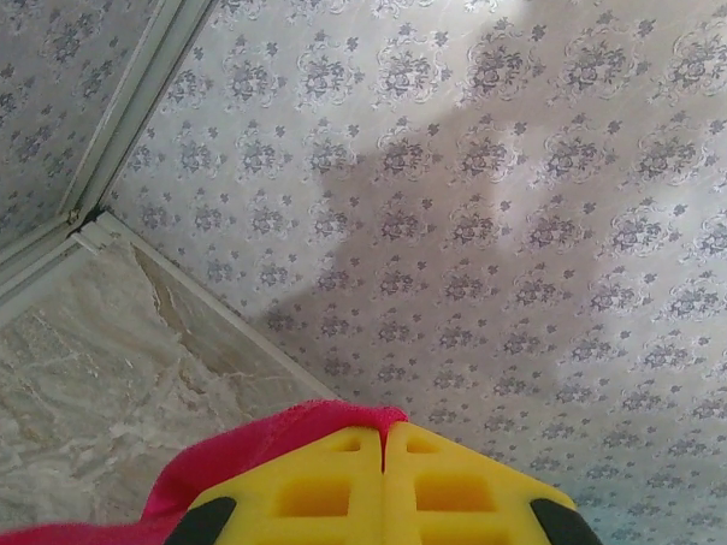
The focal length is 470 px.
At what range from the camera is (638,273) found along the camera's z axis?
20.53 inches

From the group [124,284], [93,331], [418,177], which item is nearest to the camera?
[418,177]

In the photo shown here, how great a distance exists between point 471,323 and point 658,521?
510mm

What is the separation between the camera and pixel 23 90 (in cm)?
38.0

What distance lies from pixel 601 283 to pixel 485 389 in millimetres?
237

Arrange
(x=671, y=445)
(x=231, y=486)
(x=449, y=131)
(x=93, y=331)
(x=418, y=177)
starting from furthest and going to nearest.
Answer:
(x=671, y=445)
(x=93, y=331)
(x=418, y=177)
(x=449, y=131)
(x=231, y=486)

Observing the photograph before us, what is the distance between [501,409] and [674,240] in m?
0.34

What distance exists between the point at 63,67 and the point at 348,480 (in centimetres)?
46.5

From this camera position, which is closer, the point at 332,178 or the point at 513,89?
the point at 513,89

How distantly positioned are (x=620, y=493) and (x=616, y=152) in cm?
58.4

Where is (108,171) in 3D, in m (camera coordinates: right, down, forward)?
(-0.329, -0.131, 0.614)

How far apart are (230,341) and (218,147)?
0.894ft

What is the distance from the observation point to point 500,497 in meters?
0.06

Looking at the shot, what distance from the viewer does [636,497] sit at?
2.438ft

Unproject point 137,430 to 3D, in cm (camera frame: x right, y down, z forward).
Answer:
(-25.5, 17.8, 53.7)

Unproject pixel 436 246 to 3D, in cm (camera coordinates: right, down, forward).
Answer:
(8.8, -3.2, 56.9)

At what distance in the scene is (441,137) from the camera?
49.2 cm

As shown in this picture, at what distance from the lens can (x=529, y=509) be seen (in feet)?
0.20

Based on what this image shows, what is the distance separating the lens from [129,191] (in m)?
0.64

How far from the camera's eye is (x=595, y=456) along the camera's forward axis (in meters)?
0.71

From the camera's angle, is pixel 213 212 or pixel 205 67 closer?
pixel 205 67

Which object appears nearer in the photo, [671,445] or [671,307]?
[671,307]

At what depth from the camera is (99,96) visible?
497mm
